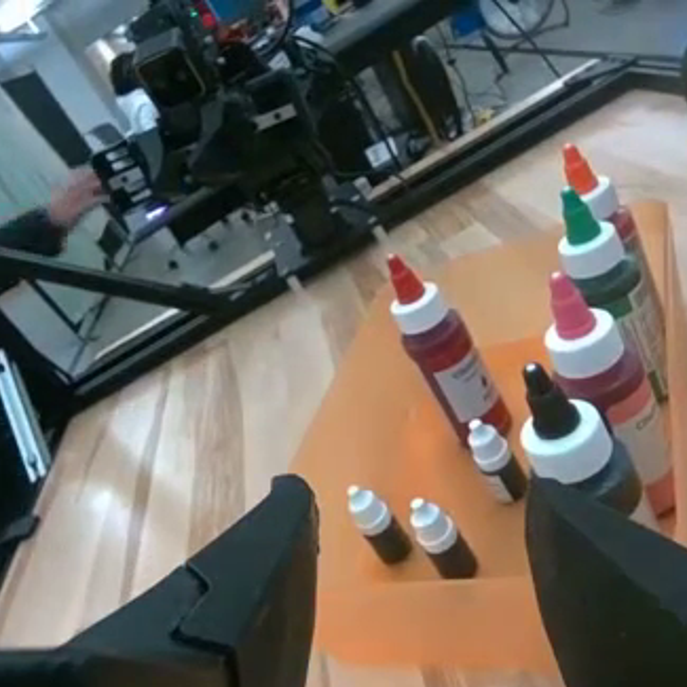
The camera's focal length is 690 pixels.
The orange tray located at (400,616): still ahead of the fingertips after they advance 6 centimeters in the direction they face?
Yes.
